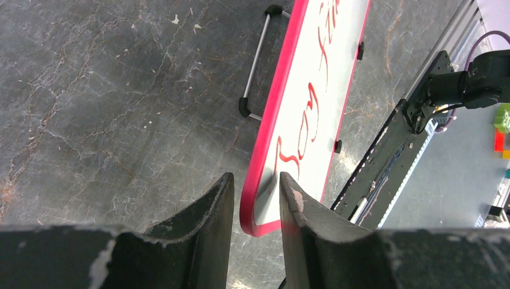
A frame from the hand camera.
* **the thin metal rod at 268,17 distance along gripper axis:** 10.7 inches
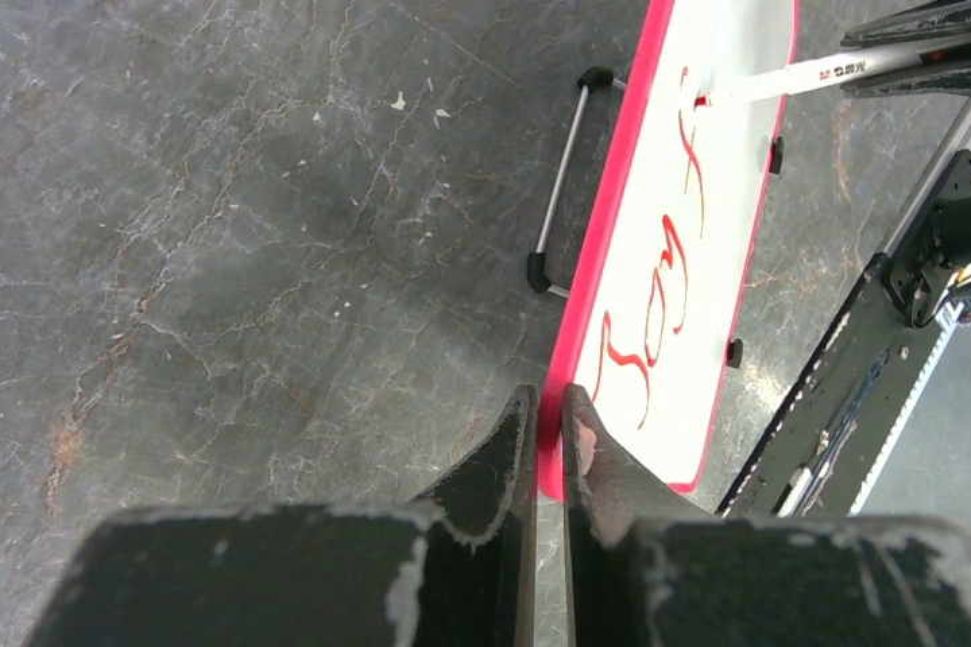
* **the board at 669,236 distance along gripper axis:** 3.1 inches
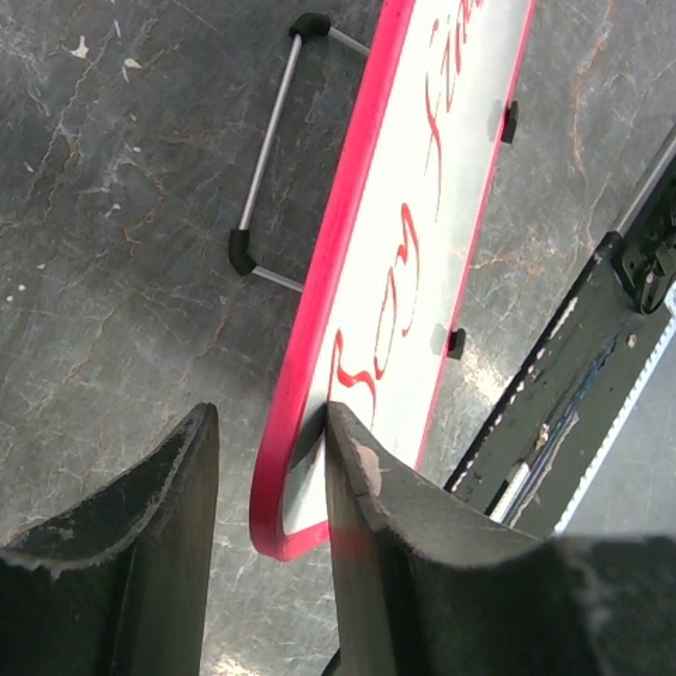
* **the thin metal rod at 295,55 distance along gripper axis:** 10.5 inches
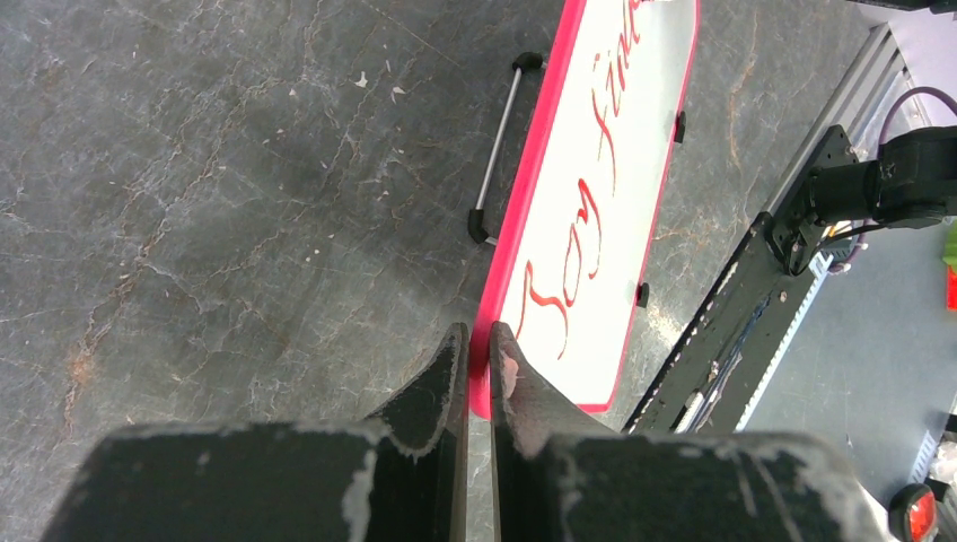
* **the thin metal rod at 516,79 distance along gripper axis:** 10.9 inches
